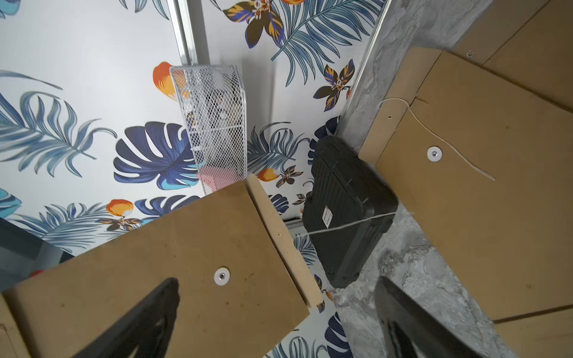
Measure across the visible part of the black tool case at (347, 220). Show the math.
Physical size ≈ 37.6 cm
Edge pixels: (335, 287), (359, 159)
Size in the image = √((359 − 335)² + (287 − 159)²) = 130 px
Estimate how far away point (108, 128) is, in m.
0.451
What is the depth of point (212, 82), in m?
0.372
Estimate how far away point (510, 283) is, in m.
0.269
